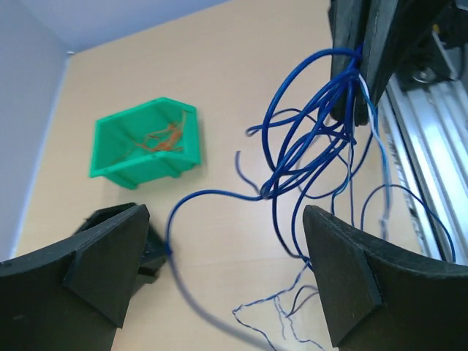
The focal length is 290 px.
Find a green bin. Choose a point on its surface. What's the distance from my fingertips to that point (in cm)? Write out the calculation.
Where the fingertips would meet: at (224, 210), depth ≈ 14.9 cm
Green bin: at (129, 164), depth ≈ 45.0 cm
Forward = object depth - fingertip depth = 45.0 - 14.9 = 30.1 cm
Right of the fingertips ≈ -16.3 cm
Down from the fingertips ≈ -3.9 cm
Total distance = √(forward² + right² + down²) = √(30.1² + (-16.3)² + (-3.9)²) = 34.5 cm
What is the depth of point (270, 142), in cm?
47.7
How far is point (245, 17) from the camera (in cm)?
62.1
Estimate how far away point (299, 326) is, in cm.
35.7
